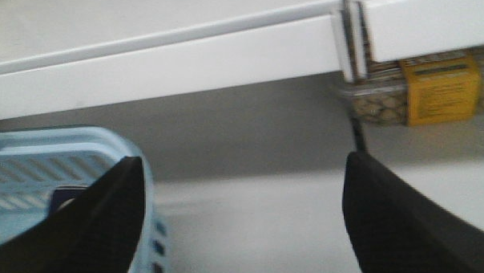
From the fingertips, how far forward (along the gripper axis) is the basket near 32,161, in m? 0.159 metres
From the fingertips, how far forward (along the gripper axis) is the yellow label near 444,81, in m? 0.285 metres
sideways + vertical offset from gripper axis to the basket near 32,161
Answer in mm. left by 154 millimetres and down by 91 millimetres
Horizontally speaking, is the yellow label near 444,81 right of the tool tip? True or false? true
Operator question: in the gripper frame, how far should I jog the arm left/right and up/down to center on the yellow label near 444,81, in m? right by 0.214 metres and down by 0.077 metres
